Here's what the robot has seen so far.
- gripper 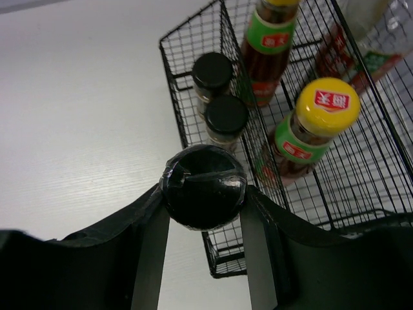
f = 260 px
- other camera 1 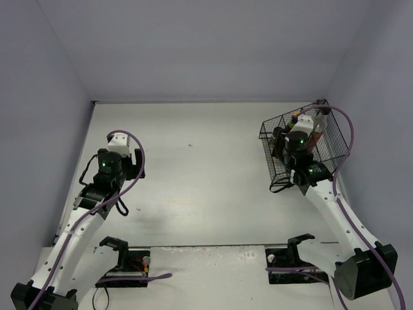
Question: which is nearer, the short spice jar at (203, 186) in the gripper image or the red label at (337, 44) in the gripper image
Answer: short spice jar

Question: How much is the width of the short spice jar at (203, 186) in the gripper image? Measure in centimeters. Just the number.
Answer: 4.1

